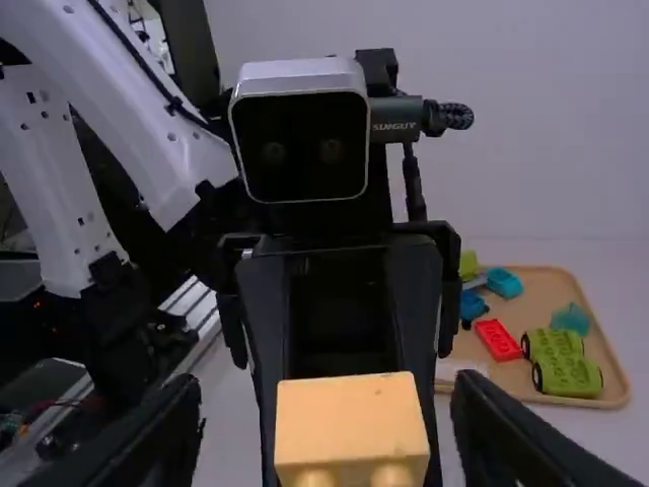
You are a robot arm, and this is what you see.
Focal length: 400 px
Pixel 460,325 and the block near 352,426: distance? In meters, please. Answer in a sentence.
A straight line from pixel 460,325 to the block near 352,426 would be 0.498 m long.
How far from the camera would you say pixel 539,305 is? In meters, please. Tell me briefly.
The distance from the camera to pixel 539,305 is 0.552 m.
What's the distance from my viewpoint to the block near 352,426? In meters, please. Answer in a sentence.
In camera coordinates, the block near 352,426 has a depth of 0.081 m.
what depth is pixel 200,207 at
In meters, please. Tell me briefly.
The camera depth at pixel 200,207 is 0.251 m.
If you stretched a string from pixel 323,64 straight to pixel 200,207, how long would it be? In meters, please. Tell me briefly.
distance from pixel 323,64 to pixel 200,207 is roughly 0.153 m
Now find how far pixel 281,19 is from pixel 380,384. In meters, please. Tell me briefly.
Pixel 380,384 and pixel 281,19 are 0.740 m apart.
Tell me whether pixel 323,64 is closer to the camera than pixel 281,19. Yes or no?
Yes.
